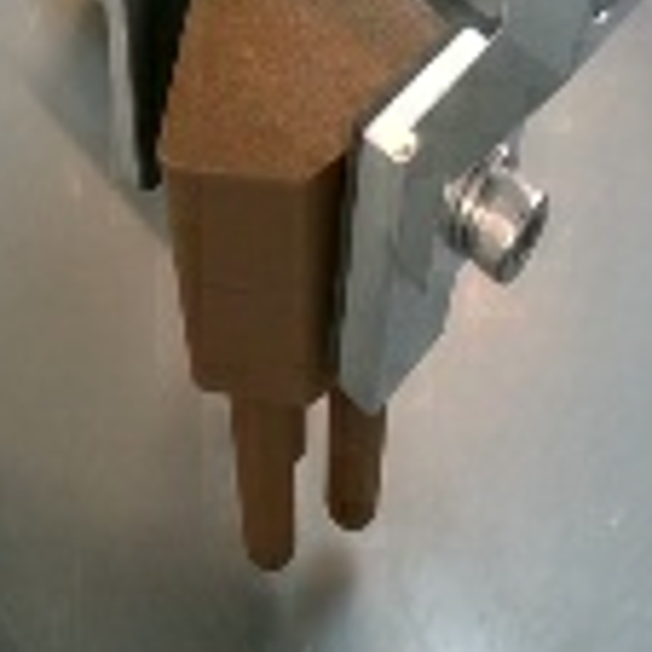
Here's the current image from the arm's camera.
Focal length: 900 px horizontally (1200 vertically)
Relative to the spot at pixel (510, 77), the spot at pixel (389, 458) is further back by 125 mm.
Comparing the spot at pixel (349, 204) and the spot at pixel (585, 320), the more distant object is the spot at pixel (585, 320).
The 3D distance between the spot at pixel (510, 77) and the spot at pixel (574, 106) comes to 197 mm.
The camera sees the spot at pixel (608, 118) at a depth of 292 mm.
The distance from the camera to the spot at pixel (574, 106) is 295 mm.
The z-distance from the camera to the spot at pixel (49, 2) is 305 mm.
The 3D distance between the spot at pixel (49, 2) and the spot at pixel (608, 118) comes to 185 mm.
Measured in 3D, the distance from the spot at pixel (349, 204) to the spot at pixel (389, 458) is 121 mm.
